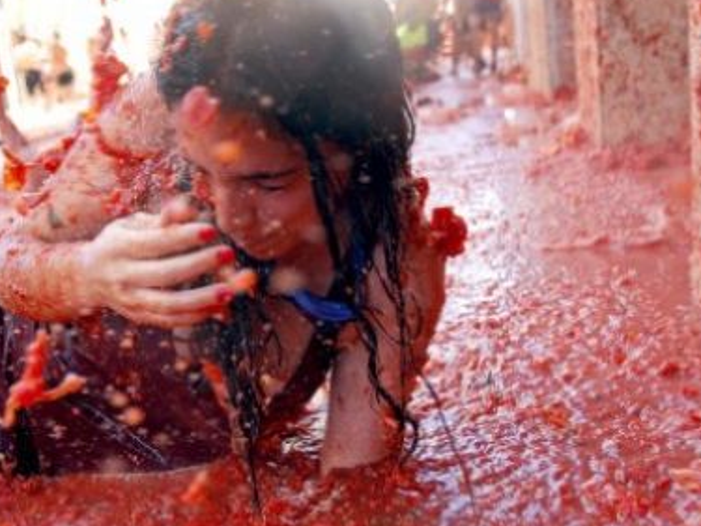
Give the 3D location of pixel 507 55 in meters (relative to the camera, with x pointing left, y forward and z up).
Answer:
(-1.92, 12.08, 2.55)

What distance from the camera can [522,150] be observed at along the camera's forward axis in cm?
590

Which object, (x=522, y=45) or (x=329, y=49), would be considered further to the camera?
(x=522, y=45)

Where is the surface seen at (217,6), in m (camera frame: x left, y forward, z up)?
(0.21, 1.47, 0.39)

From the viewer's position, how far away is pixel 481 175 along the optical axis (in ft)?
17.6

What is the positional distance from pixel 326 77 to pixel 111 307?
1.84 feet

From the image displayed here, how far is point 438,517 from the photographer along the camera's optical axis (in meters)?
1.83

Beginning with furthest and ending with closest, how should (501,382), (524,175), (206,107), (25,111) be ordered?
(25,111) > (524,175) > (501,382) > (206,107)

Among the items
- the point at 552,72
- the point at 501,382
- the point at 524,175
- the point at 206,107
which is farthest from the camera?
the point at 552,72

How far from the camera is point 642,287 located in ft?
9.75

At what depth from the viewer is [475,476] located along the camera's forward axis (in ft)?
6.47

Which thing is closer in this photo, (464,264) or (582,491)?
(582,491)

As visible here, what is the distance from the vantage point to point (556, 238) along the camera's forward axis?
3.71m

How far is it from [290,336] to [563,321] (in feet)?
3.72

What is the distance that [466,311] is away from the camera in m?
3.06

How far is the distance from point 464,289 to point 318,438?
1166mm

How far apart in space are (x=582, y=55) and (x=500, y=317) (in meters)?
2.71

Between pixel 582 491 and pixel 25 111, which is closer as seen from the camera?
pixel 582 491

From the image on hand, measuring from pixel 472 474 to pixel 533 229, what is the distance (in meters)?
2.09

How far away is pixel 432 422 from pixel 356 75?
997 mm

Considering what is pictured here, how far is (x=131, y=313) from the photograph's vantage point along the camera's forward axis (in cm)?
160

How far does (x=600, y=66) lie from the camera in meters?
4.71

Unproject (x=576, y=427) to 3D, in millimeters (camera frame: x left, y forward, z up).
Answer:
(-494, 2122, -362)
